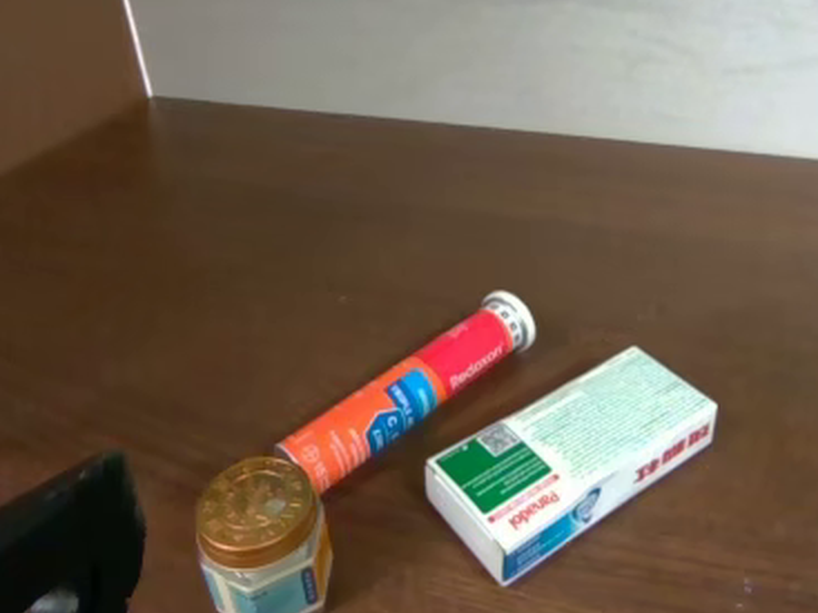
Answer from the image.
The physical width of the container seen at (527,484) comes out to 52mm.
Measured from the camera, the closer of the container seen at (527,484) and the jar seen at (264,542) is the jar.
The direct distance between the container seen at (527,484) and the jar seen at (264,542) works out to 97mm.
